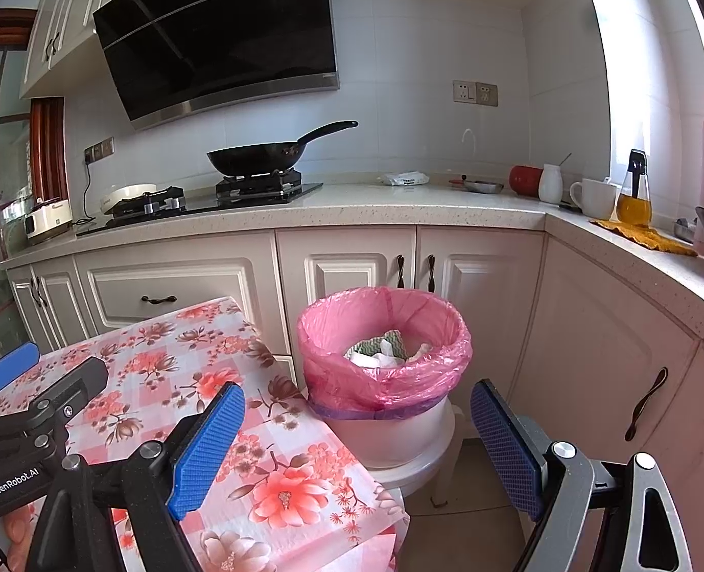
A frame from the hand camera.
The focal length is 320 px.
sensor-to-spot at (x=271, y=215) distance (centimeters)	60.9
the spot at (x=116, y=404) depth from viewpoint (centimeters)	36.1
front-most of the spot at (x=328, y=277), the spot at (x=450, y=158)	spot at (x=328, y=277)
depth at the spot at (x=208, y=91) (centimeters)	92.4
